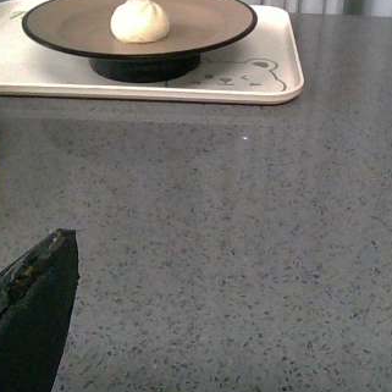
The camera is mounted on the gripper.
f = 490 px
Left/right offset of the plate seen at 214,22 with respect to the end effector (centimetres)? Left 2.1 centimetres.
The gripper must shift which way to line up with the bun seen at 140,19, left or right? Left.
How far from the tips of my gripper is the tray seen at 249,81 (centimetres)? About 37.4 centimetres.
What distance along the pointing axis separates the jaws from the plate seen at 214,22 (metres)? About 0.433 metres.
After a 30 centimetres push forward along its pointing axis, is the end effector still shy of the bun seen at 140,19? Yep.
